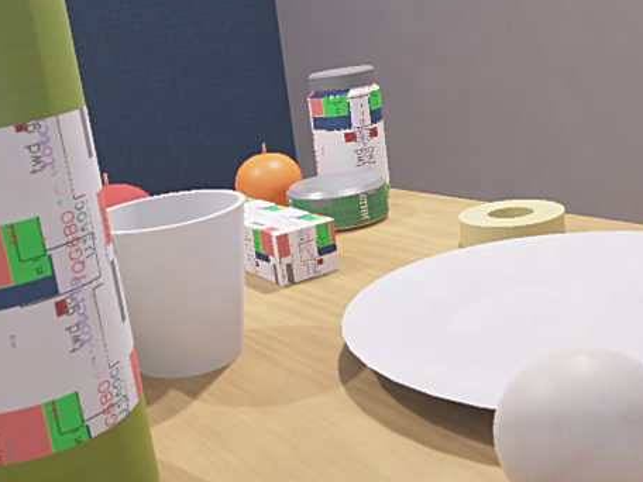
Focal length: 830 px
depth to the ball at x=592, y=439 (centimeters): 25
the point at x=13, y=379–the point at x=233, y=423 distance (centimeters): 13
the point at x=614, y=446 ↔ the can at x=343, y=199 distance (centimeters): 44
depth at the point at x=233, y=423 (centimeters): 38
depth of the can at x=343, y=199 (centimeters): 67
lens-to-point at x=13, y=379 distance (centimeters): 28
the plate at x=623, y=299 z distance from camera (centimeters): 46
